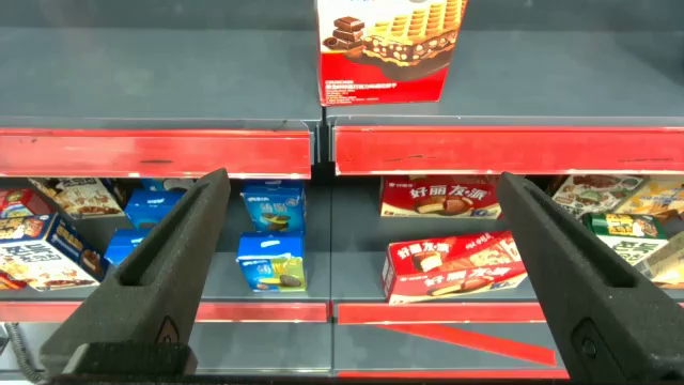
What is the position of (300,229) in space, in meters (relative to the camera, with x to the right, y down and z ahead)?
(-0.070, 0.070, 0.642)

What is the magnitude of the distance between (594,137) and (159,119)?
345 mm

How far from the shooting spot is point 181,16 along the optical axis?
373mm

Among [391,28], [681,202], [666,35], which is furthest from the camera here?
[681,202]

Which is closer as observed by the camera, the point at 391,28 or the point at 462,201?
the point at 391,28

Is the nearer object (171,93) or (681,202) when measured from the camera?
(171,93)

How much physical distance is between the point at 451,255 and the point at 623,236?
0.24 metres

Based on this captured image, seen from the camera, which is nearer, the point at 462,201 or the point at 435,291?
the point at 435,291

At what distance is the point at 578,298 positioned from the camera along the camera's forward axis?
81mm

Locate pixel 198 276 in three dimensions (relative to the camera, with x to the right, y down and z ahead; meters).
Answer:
(-0.038, 0.023, 0.095)

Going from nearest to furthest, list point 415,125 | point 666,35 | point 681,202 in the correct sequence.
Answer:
point 415,125, point 666,35, point 681,202

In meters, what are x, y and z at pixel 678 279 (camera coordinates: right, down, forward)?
(0.556, 0.145, 0.569)

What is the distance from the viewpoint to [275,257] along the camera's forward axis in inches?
20.30

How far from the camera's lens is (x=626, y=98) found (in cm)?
29.1

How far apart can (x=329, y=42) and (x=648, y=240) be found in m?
0.54

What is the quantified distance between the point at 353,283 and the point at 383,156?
388 mm

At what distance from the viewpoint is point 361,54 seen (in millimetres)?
247

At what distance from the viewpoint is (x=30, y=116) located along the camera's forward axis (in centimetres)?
28.1

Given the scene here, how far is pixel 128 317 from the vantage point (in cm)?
6.8

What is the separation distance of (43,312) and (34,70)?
1.698 feet

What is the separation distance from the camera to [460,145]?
27.8cm

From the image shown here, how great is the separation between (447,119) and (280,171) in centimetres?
14.0

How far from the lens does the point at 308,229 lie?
68.6 cm
